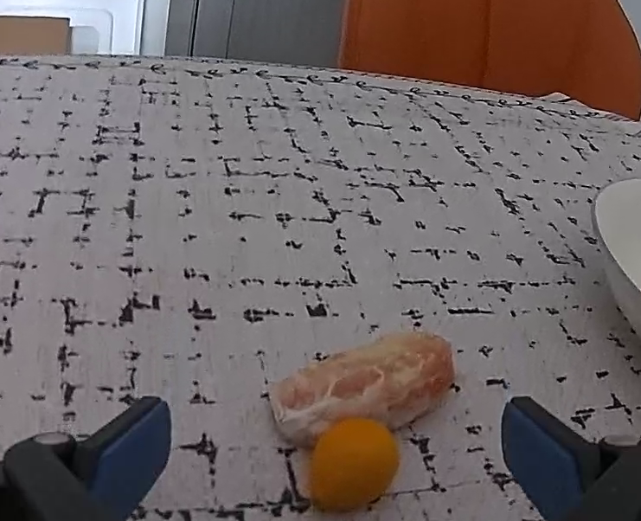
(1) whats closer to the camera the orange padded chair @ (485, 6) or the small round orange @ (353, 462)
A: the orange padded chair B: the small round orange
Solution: B: the small round orange
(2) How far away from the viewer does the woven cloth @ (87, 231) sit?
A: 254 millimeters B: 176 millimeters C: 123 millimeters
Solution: A: 254 millimeters
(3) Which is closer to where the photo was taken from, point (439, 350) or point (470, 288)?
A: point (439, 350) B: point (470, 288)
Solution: A: point (439, 350)
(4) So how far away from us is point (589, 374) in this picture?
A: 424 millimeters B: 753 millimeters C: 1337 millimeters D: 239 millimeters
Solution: D: 239 millimeters
